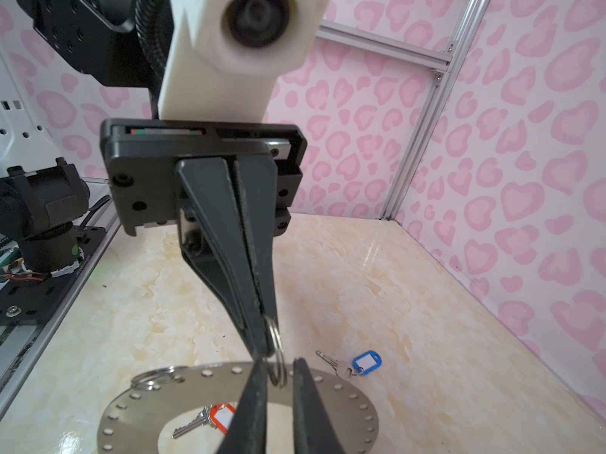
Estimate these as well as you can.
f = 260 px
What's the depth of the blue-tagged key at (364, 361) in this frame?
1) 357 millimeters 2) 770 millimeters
1)
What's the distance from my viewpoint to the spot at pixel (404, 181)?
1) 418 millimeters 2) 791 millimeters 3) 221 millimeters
2)
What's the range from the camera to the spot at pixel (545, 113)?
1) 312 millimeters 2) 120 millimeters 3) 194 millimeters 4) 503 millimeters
4)
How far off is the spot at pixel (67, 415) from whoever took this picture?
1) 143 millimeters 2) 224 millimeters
2)
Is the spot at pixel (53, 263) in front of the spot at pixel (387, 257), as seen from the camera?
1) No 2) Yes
2)
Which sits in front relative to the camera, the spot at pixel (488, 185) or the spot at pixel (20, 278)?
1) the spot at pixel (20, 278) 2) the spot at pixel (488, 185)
1)
